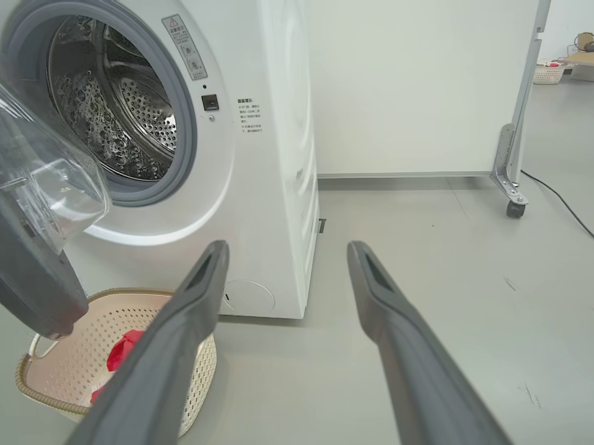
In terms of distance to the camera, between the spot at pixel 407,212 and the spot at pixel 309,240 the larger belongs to the spot at pixel 407,212.
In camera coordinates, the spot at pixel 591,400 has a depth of 492 millimetres.
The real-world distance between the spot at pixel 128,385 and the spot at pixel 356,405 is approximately 548 millimetres.
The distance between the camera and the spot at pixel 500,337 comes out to 608 millimetres.
